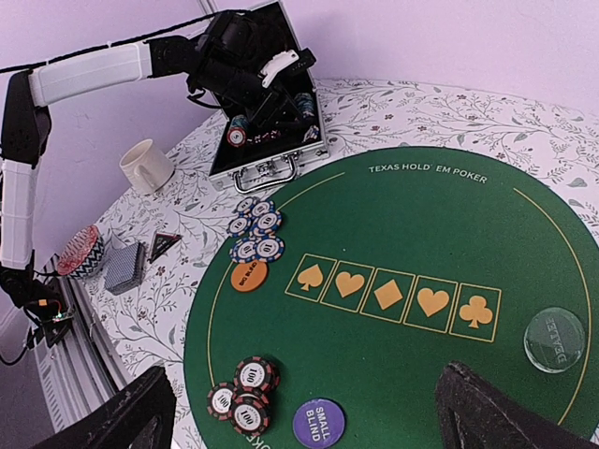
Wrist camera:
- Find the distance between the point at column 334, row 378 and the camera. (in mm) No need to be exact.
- approx. 266 millimeters
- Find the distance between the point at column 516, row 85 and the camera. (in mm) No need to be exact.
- approx. 436 millimeters
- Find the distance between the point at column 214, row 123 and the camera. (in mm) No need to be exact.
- approx. 764 millimeters
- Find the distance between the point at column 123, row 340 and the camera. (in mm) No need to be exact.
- approx. 383 millimeters
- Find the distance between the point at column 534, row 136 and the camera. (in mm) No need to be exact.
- approx. 374 millimeters
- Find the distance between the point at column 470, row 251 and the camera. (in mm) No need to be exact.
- approx. 302 millimeters
